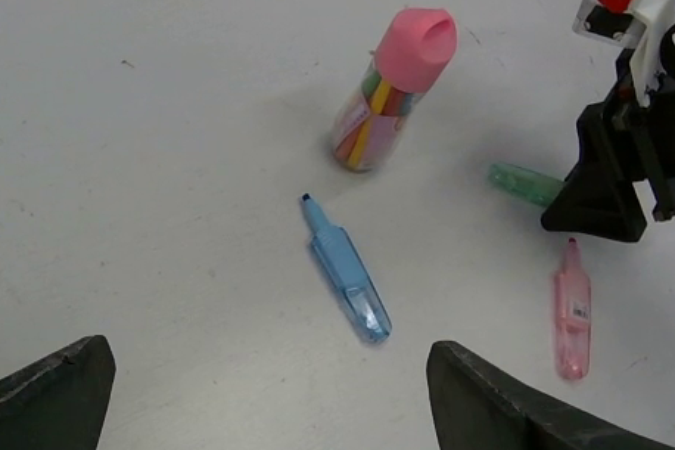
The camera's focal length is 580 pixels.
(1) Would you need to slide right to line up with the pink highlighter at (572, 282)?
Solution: Yes
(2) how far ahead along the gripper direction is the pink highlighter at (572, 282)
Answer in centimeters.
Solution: About 20.1 cm along the axis.
